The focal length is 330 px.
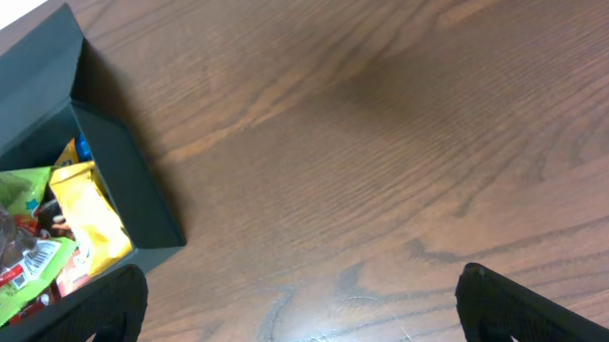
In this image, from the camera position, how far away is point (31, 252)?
0.30 meters

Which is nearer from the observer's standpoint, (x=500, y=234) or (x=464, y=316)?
(x=464, y=316)

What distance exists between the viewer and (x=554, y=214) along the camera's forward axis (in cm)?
28.8

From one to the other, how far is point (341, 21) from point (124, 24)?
30.0 centimetres

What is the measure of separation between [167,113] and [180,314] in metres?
0.23

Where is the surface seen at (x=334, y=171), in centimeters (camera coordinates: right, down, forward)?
(3.1, 0.0, 33.8)

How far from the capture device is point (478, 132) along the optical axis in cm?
31.5

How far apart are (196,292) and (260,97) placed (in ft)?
0.74

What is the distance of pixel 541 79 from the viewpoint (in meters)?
0.31

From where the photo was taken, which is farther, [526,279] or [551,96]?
[551,96]

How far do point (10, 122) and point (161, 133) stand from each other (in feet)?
0.58

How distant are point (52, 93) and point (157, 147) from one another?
13.2 cm

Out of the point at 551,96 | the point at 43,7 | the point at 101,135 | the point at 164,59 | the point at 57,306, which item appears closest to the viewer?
the point at 57,306

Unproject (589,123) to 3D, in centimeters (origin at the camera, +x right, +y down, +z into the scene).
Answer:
(25.6, -4.2, 29.6)

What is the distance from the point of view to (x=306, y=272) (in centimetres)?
32.5

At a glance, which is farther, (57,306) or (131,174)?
(131,174)

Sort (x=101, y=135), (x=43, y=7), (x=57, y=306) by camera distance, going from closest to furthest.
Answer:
(x=57, y=306) < (x=101, y=135) < (x=43, y=7)

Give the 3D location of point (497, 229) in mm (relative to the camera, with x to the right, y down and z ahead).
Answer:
(174, 52, 296)

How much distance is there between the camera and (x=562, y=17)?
1.043ft

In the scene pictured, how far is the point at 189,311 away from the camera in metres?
0.34

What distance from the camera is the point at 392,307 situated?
0.30m

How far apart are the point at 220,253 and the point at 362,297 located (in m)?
0.15

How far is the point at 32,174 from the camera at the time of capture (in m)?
0.33
